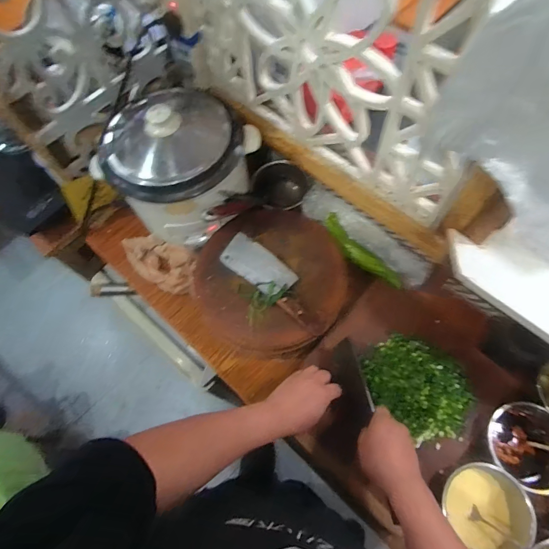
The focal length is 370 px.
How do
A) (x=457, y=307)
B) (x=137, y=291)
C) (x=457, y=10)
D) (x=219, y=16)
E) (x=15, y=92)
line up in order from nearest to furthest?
(x=457, y=10)
(x=15, y=92)
(x=219, y=16)
(x=457, y=307)
(x=137, y=291)

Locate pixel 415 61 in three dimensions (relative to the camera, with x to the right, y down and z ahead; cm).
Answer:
(17.5, -26.4, 45.8)

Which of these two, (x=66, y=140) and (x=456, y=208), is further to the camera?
(x=66, y=140)

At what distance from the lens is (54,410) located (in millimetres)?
1415

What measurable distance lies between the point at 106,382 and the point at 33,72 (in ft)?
4.03

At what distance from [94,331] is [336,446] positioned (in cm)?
133.6

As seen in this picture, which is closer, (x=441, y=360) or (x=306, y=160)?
(x=441, y=360)

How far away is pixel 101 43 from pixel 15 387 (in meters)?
1.34

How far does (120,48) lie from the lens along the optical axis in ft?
2.25

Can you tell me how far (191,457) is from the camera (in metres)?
0.45

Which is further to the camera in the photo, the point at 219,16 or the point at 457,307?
the point at 457,307

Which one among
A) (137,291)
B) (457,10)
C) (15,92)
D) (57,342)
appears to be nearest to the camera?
(457,10)

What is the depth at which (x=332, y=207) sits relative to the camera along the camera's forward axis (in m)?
0.82

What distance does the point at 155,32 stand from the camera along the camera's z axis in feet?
2.35

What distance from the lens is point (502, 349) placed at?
64.5 cm

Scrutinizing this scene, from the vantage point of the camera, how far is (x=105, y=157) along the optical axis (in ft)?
2.24

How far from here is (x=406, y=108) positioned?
0.52 m

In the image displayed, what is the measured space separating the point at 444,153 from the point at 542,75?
185mm

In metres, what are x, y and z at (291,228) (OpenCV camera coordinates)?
(0.037, -0.096, 0.773)

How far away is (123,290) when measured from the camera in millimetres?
822

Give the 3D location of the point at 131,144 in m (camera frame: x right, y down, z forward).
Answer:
(-0.257, -0.234, 0.675)

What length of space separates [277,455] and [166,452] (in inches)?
38.90

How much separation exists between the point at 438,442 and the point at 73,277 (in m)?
1.66
